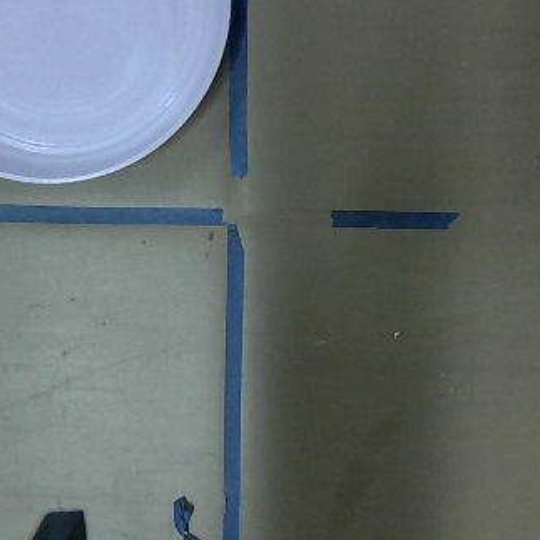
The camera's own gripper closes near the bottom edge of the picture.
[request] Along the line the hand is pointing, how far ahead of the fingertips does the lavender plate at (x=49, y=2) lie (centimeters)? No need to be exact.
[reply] About 30 centimeters.
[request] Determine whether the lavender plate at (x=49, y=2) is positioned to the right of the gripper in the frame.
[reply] nope
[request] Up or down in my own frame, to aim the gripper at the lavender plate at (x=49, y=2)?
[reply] Up.
